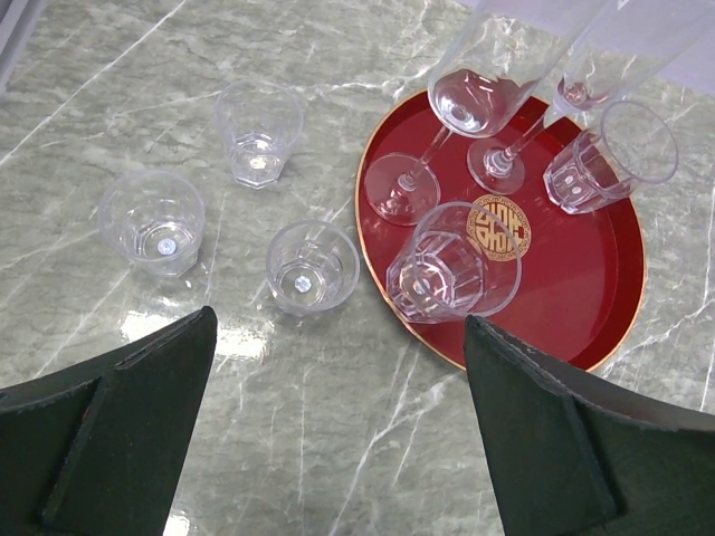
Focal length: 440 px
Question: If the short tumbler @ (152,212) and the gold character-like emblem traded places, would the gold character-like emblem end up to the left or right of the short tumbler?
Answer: Left

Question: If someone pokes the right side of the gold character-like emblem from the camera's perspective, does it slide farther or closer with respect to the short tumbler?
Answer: Closer

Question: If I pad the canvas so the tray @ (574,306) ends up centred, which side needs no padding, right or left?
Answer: Left

